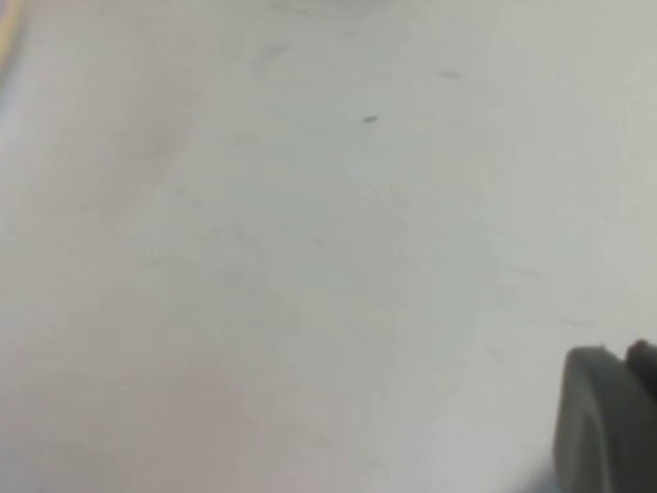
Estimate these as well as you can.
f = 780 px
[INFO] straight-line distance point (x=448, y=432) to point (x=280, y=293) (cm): 8.0
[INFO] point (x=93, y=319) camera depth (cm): 28.6
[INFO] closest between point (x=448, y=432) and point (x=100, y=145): point (x=448, y=432)
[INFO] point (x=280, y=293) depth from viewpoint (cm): 29.9
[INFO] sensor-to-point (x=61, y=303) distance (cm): 28.8
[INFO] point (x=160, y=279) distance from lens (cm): 29.8
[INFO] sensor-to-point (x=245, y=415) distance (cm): 27.2
